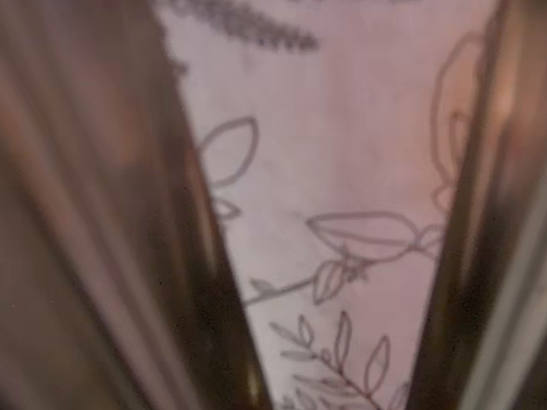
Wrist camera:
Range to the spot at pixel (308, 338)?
69 millimetres
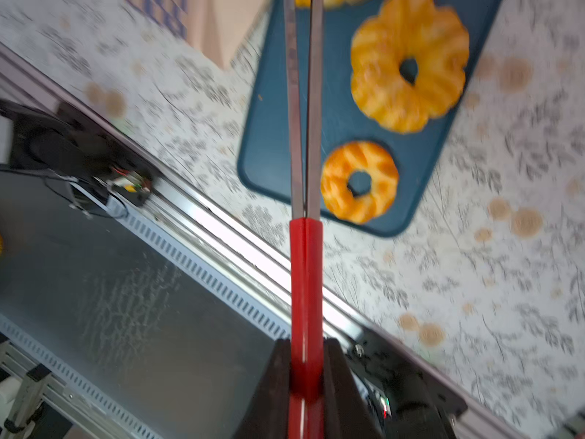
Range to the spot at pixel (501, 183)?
328 millimetres
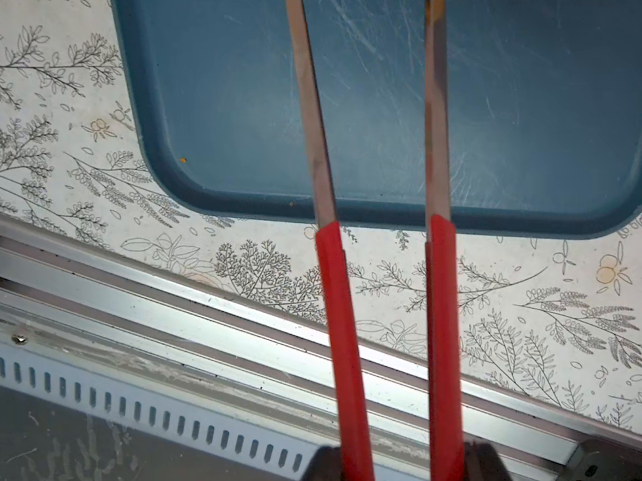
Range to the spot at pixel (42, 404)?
372 millimetres
